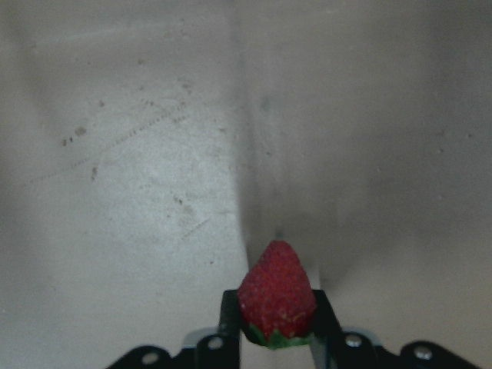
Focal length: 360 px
[request] Does a 0.65 inches opening suffice to grasp the small red strawberry across its width?
[reply] Nope.
[request] Please report the distance between the lens and the small red strawberry. Use inches.
[reply] Approximately 5 inches.
